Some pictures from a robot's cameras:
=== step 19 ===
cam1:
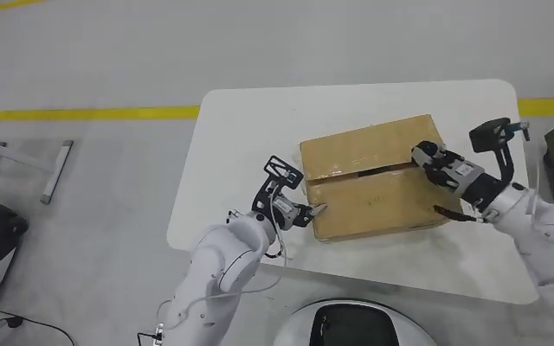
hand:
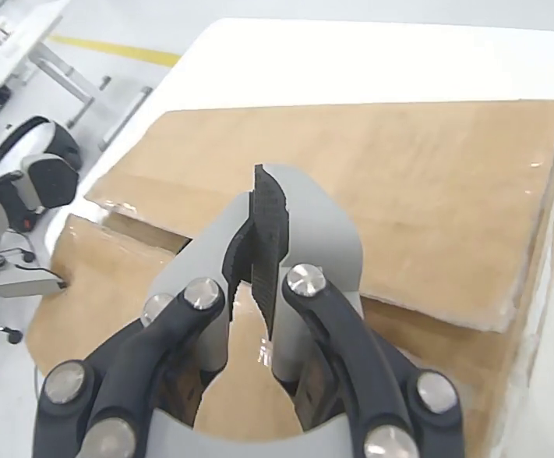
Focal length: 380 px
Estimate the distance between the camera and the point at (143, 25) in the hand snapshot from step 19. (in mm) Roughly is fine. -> 2655
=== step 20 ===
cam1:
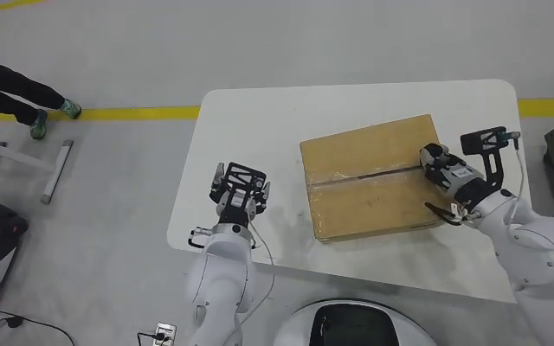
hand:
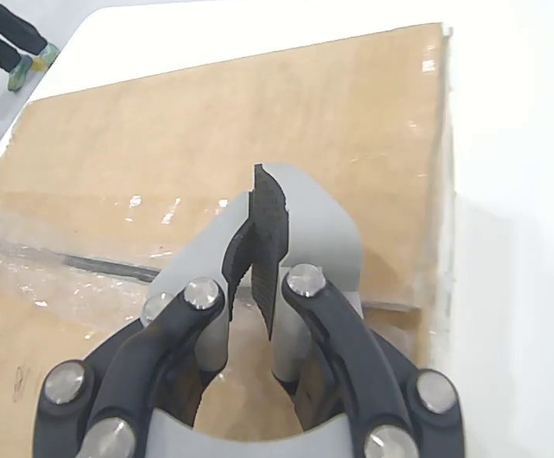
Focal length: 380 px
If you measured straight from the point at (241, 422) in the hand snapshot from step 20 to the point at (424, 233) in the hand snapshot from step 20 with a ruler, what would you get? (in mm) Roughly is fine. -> 88
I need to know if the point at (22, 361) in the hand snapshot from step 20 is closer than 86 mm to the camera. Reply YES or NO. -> NO
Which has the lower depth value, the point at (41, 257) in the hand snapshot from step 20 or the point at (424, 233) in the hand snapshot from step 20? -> point at (424, 233) in the hand snapshot from step 20
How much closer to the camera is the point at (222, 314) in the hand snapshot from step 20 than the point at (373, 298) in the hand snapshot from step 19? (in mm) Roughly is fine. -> 78
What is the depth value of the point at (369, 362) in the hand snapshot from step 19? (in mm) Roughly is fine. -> 73
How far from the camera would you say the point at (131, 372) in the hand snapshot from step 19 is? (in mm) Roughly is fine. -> 69
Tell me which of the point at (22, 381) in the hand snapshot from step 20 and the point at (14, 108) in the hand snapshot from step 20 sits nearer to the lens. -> point at (22, 381) in the hand snapshot from step 20
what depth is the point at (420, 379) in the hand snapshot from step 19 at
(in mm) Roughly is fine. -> 73
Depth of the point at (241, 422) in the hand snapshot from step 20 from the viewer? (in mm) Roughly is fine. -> 132
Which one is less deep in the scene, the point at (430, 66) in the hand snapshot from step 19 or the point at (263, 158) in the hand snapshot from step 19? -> point at (263, 158) in the hand snapshot from step 19
